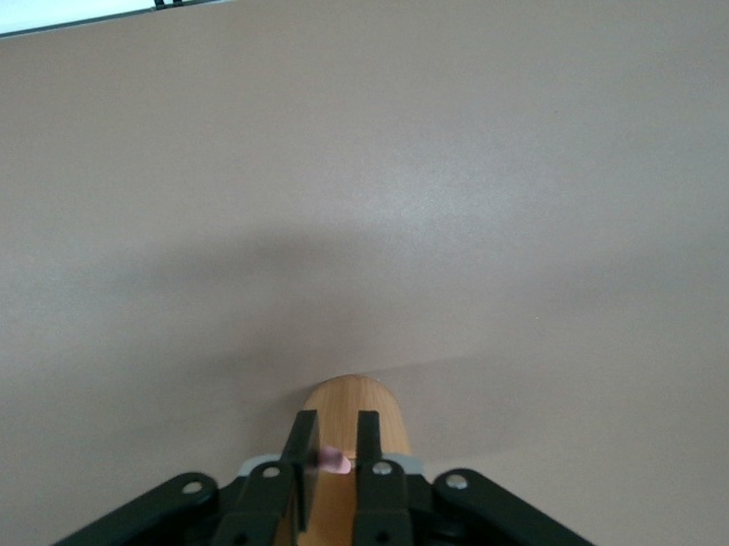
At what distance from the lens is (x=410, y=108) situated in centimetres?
33.1

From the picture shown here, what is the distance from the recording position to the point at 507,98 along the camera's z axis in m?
0.33

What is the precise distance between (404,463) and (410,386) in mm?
185

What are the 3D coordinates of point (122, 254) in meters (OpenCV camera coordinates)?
(-0.187, -0.016, 0.335)

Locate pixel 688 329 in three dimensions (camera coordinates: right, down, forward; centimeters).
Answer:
(26.2, 4.5, 35.6)

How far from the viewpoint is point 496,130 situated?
0.34 metres

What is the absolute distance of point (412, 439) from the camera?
0.36 meters

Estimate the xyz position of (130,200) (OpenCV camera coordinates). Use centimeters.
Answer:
(-17.9, -5.6, 33.1)

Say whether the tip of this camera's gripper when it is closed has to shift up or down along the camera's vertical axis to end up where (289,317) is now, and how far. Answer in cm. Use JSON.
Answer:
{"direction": "up", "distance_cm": 2.6}

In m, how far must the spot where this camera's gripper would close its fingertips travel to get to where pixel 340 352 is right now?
0.18

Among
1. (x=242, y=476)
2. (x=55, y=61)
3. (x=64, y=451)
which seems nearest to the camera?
(x=242, y=476)

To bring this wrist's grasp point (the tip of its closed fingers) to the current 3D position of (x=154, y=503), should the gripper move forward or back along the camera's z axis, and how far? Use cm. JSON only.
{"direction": "back", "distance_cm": 6.1}

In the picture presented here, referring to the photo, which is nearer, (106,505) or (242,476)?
(242,476)

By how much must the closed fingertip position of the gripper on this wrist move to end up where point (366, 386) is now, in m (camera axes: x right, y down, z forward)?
(0.010, 0.024, 0.167)

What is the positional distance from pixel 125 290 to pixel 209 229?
81 millimetres

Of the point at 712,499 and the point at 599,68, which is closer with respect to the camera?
the point at 599,68

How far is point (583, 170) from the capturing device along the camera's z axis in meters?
0.34

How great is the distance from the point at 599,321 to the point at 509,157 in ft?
0.49

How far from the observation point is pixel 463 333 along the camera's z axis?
350mm

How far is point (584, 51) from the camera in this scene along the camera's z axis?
331 mm

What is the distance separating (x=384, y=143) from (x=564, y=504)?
0.33 metres

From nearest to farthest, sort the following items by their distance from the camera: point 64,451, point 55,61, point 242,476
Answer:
1. point 242,476
2. point 55,61
3. point 64,451

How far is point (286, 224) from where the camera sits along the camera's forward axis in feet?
1.11

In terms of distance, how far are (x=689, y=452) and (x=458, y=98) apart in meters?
0.35

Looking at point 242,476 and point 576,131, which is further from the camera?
point 576,131

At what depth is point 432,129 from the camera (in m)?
0.33

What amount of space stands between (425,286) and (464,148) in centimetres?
11.0
